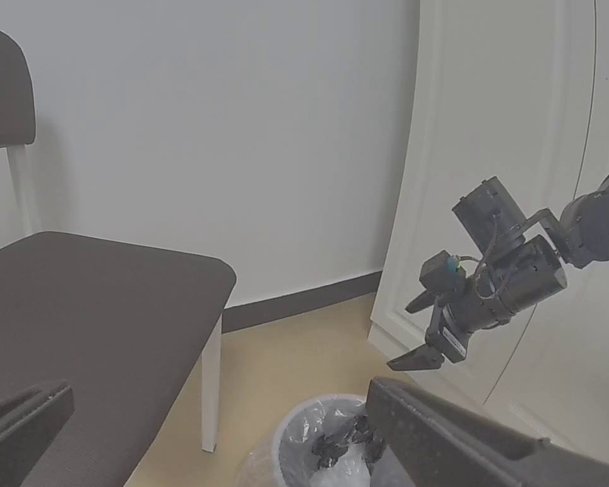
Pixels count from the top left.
distance from point (404,262) to point (356,251)? In mm, please. -> 313
Am I right that point (404,262) is closer to the camera than point (117,201), or not? Return a boolean. -> False
Which one's further back, point (356,251) or point (31,5)? -> point (356,251)
Which is closest to the camera between point (178,74) and point (108,35)? -> point (108,35)
